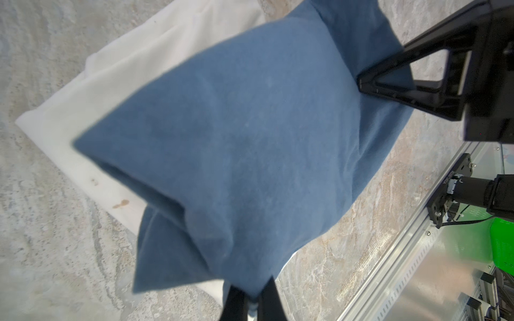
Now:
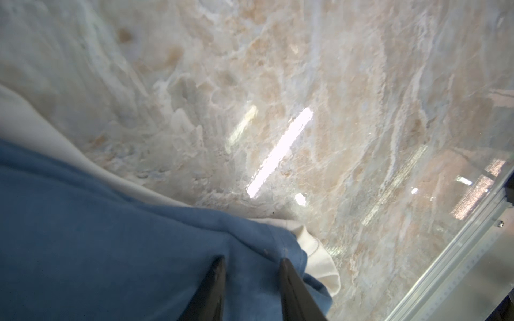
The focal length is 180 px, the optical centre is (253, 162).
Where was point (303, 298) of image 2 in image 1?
on the gripper
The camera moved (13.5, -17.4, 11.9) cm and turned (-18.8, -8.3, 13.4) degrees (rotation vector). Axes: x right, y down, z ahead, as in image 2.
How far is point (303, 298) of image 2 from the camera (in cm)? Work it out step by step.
Match in image 1: it moves with the camera, so can't triangulate
Estimated depth ≈ 6.6 cm
